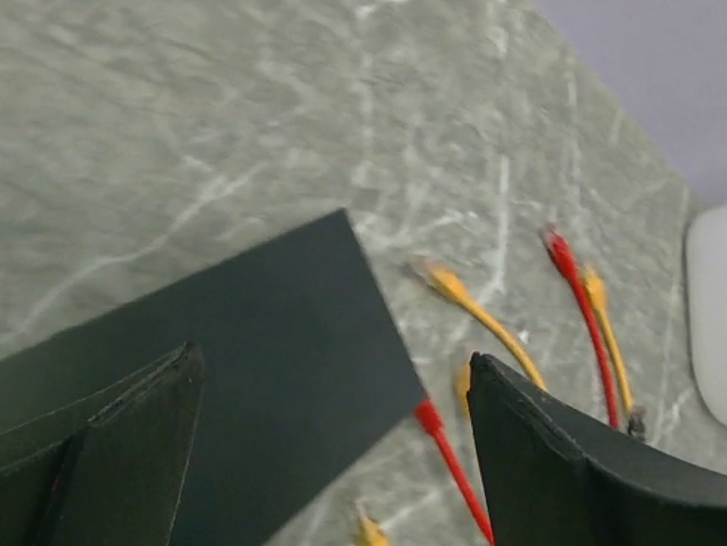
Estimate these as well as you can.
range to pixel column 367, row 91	33.1 cm.
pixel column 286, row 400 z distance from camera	22.4 cm.
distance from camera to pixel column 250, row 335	21.9 cm.
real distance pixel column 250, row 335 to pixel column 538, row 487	14.5 cm.
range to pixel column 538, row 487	9.4 cm.
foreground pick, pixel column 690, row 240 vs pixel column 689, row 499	Pixel column 689, row 499.
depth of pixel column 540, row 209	43.1 cm.
